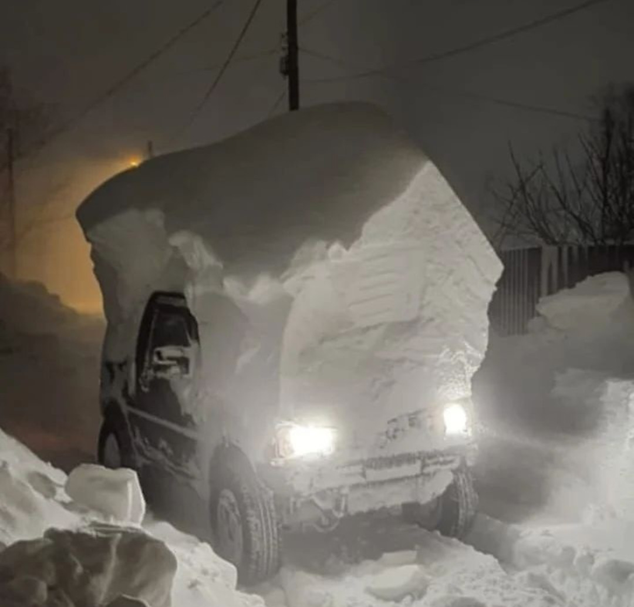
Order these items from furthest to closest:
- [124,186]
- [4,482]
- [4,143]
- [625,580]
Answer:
1. [4,143]
2. [124,186]
3. [625,580]
4. [4,482]

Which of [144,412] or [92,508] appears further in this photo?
[144,412]

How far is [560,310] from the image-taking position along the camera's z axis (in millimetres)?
11023

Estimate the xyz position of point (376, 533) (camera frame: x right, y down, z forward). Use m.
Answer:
(0.50, 1.91, 7.08)

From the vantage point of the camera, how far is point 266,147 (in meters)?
7.32

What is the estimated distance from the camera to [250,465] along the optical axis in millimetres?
6152

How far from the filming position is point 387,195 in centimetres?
645

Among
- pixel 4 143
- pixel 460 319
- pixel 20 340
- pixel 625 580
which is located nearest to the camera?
pixel 625 580

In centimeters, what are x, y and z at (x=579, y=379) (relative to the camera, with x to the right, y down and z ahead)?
(291, 84, 946)

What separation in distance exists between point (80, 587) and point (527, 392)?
24.9ft

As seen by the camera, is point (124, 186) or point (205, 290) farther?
point (124, 186)

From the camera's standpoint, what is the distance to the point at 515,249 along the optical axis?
16469 millimetres

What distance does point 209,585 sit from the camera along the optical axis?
16.1 feet

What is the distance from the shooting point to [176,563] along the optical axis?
399cm

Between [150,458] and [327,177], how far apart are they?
304 centimetres

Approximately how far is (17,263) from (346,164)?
28.5 m

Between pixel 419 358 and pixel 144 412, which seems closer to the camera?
pixel 419 358

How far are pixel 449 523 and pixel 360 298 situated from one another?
6.79 ft

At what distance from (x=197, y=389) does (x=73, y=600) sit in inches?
132

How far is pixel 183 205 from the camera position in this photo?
7.18 metres

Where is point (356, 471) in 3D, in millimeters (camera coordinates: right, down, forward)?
(281, 1194, 6043)

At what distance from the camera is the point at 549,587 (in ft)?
19.2

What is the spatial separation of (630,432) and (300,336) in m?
3.44
